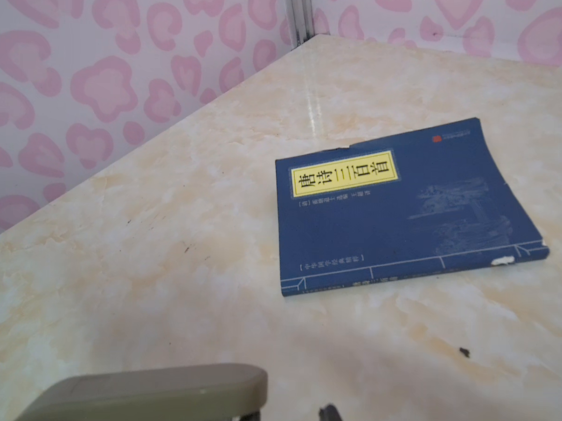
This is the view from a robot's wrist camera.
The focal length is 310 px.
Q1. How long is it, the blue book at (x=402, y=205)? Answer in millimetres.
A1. 184

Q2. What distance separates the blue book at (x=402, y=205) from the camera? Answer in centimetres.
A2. 25.5

